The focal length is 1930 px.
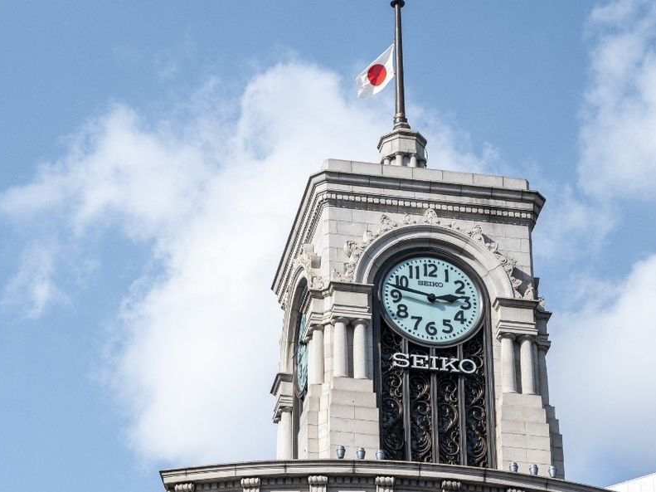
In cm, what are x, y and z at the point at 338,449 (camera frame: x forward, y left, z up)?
(6332, -35, -667)

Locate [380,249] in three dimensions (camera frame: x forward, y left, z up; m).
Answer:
(68.78, -1.86, -0.12)

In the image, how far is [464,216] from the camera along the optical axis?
230 ft

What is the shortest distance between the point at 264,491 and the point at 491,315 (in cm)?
1211

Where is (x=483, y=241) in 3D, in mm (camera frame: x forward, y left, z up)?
(69634, -5620, 149)

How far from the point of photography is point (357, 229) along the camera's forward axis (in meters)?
69.5

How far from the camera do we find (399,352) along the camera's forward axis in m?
67.4

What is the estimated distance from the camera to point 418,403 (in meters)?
66.7

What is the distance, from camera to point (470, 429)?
2621 inches

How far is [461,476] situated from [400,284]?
9.61 meters

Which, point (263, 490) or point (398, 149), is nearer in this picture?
point (263, 490)

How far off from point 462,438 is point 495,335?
13.7ft

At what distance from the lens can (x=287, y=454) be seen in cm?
7211

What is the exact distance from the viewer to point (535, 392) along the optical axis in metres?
67.6

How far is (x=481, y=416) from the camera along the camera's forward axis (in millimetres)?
66943

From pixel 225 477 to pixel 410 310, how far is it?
10.7 m

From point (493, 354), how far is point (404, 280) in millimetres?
4124

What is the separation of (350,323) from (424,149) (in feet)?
32.4

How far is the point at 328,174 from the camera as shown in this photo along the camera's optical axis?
2749 inches
